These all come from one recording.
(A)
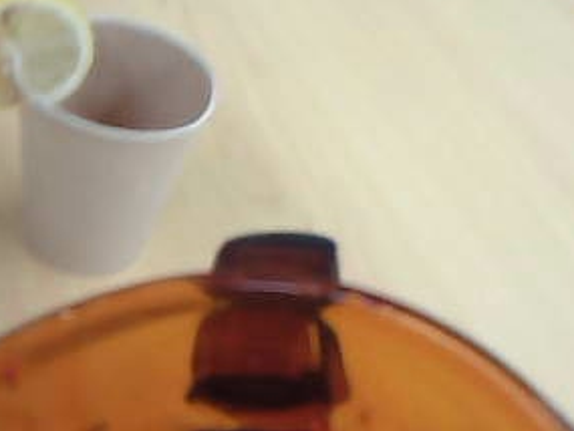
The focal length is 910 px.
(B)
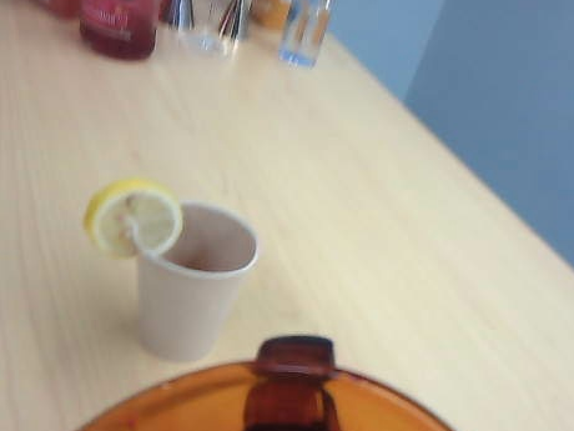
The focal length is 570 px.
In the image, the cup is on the left.
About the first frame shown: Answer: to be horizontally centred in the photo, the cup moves right.
